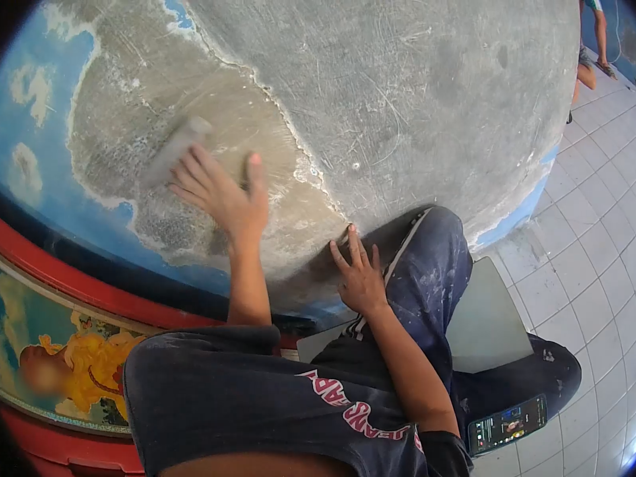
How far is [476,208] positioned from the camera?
0.574 m

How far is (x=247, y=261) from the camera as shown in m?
0.353

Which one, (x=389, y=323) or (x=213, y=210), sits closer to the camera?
(x=213, y=210)

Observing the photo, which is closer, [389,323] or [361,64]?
[361,64]

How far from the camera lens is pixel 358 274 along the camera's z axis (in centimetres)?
47.0

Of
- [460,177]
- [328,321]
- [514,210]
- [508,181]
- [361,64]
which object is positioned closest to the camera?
[361,64]

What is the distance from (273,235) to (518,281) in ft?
2.952

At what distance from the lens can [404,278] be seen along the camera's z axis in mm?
434

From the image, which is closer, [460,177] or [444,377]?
[444,377]

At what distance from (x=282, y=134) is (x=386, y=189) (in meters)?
0.225

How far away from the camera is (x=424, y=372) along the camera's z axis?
31.8cm

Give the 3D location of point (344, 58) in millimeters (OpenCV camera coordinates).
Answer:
(26, -202, 219)

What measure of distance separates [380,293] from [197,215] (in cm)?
35.3

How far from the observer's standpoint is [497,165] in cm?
43.0

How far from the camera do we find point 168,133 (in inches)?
9.45

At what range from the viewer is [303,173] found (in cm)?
35.7

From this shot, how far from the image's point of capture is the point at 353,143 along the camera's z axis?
33.0cm

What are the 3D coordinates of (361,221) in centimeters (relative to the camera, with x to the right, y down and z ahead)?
(9.0, -3.5, 49.9)

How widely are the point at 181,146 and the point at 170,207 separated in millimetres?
143

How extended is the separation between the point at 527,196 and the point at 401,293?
62.6 centimetres

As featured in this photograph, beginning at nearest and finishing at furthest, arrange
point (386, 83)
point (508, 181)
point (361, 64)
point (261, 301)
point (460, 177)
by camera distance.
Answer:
point (361, 64)
point (386, 83)
point (261, 301)
point (460, 177)
point (508, 181)

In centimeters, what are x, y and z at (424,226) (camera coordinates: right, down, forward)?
(21.0, -2.4, 45.1)

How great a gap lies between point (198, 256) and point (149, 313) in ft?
0.552
